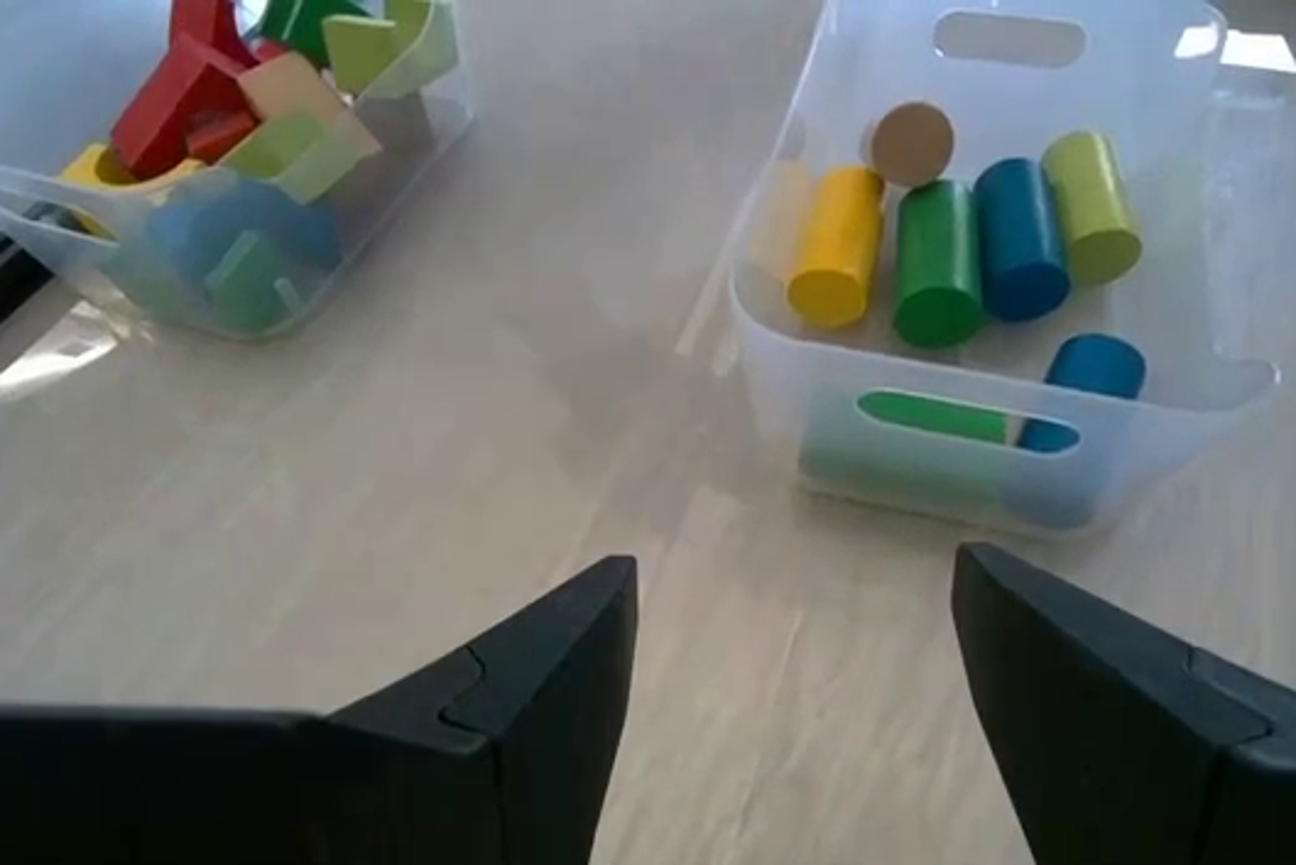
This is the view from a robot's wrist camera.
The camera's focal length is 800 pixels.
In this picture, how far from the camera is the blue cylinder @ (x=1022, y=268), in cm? 27.8cm.
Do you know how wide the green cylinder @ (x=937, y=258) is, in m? 0.028m.
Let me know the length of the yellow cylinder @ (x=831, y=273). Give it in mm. 65mm.
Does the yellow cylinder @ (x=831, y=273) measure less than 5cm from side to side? Yes.
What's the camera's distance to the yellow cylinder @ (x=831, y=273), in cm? 28.3cm.
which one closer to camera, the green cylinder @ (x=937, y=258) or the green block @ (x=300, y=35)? The green cylinder.
